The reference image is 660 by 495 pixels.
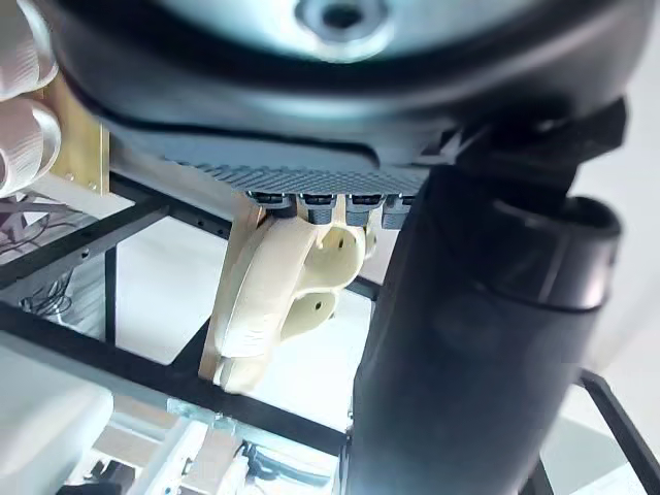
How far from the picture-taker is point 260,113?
0.166 feet

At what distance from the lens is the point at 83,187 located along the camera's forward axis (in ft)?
1.33

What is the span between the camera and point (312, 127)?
0.05 metres

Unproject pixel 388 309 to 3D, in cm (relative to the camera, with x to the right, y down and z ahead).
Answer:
(0.9, 0.9, 6.1)

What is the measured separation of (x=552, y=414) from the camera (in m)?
0.05

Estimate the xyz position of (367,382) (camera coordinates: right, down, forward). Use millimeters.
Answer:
(6, 26, 66)

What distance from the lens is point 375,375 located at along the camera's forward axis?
0.06 metres

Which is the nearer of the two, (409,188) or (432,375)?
(432,375)

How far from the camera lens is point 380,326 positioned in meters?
0.07

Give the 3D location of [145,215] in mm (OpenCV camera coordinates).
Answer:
(-270, -68, 426)

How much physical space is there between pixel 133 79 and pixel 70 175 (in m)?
0.48

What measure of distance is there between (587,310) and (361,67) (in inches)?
1.87

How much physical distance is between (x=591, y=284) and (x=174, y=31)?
0.07 metres

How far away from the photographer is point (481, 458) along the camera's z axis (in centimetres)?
5.2

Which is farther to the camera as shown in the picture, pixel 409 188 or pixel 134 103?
pixel 409 188

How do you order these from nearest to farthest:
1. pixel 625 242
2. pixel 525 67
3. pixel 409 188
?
pixel 525 67, pixel 409 188, pixel 625 242

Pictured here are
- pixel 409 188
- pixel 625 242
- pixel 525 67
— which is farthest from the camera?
pixel 625 242

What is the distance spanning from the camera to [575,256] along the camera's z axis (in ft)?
0.14

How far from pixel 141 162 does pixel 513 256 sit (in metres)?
0.55

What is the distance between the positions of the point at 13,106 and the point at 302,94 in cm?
38.7

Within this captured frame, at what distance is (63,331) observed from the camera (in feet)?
0.84

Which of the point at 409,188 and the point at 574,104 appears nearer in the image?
the point at 574,104
